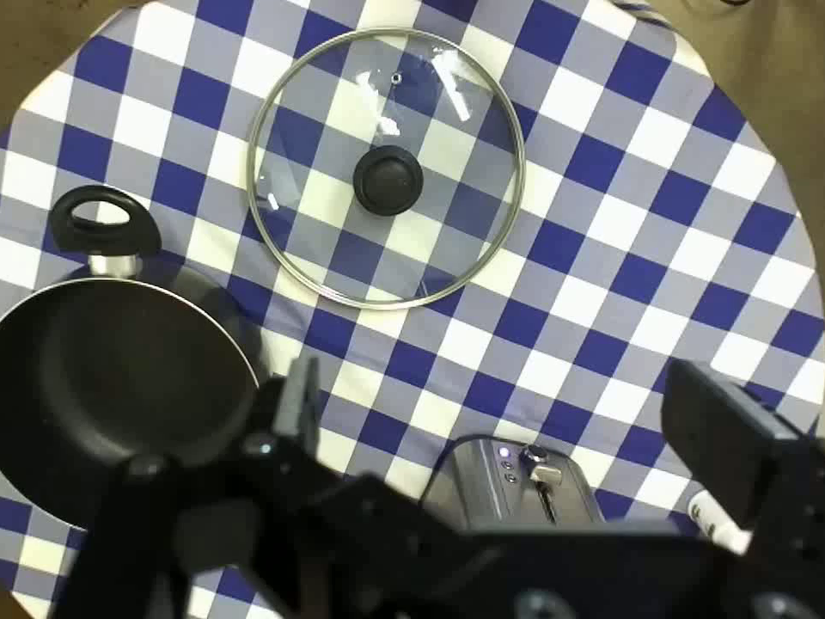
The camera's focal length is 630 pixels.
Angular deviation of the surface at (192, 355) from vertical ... 87 deg
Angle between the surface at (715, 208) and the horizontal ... 0 deg
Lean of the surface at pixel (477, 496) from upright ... 6 deg
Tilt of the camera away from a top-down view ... 19 deg
